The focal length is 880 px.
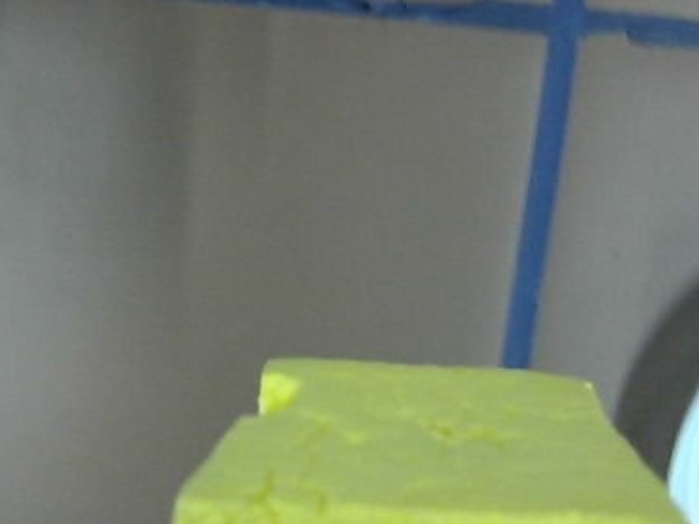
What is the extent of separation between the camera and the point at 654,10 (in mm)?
306

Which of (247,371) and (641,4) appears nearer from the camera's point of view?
(641,4)

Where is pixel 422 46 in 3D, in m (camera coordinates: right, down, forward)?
(0.026, -0.077, 0.311)

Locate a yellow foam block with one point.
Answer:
(434, 511)

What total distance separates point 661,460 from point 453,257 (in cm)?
11.3

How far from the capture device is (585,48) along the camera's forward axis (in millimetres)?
310

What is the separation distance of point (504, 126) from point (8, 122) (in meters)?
0.181

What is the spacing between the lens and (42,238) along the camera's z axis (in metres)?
0.329

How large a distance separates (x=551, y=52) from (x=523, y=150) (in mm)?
37

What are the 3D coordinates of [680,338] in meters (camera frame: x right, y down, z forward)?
(0.124, 0.029, 0.332)

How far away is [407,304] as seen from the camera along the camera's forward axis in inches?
13.05

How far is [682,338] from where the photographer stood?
1.089 feet

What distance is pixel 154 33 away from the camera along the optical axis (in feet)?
1.021

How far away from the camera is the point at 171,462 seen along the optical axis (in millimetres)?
348

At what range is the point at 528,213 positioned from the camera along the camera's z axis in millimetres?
323

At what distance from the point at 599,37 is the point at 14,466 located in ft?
0.898
